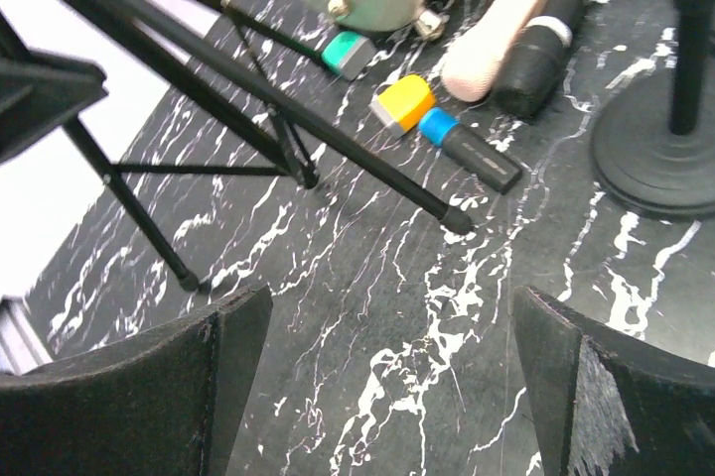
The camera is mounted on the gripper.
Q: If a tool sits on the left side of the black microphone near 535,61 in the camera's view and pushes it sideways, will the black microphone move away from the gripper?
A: yes
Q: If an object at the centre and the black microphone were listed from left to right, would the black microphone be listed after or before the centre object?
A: after
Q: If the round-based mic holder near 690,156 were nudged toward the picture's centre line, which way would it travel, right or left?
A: left
